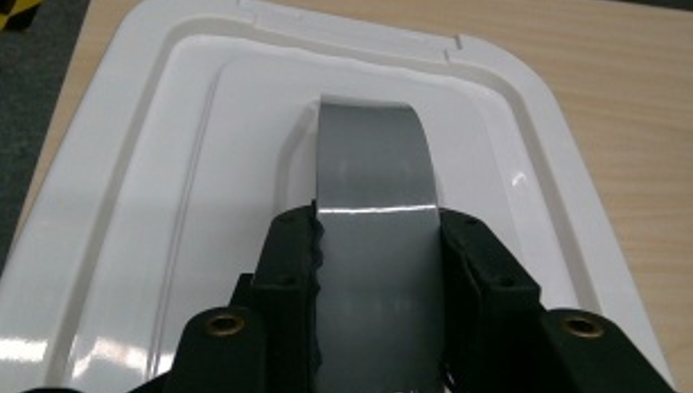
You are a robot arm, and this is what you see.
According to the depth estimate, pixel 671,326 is eight inches from the camera.
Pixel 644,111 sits eleven inches from the camera.
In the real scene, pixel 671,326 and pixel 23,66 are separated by forty-seven inches, point to point.
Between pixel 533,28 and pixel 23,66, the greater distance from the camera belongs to pixel 23,66.
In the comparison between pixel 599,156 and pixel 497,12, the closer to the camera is pixel 599,156.
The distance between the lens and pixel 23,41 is forty-one inches.
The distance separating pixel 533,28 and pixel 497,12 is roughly one inch.
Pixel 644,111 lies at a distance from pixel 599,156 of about two inches.
